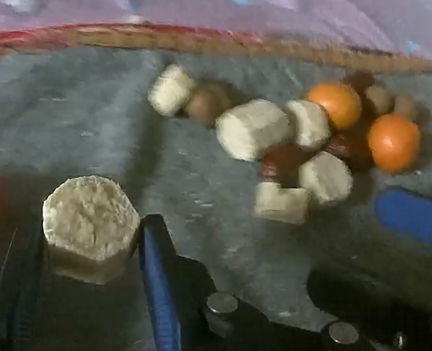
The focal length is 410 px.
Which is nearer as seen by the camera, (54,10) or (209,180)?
(209,180)

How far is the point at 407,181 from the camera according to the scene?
0.241m

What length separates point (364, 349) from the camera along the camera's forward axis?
0.250 feet

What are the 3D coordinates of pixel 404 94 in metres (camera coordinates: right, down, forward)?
(0.130, -0.048, 0.252)

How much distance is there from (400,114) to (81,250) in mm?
224

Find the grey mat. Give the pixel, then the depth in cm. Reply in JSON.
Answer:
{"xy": [67, 121], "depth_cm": 20.2}

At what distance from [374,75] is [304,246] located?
149mm

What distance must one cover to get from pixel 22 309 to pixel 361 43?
0.996 feet

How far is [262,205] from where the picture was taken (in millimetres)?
191

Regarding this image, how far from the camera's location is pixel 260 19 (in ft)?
0.930

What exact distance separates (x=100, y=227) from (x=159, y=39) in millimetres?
166

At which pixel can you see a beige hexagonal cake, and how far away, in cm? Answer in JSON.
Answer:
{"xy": [90, 227], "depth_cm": 10.6}

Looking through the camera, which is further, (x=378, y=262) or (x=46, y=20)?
(x=46, y=20)

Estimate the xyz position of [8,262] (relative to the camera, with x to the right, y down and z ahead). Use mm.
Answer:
(-48, 22, 87)

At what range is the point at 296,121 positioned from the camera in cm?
21.9

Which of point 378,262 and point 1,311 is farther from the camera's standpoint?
point 378,262

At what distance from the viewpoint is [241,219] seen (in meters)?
0.200

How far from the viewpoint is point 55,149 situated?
0.632 feet

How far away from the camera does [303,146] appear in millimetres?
220
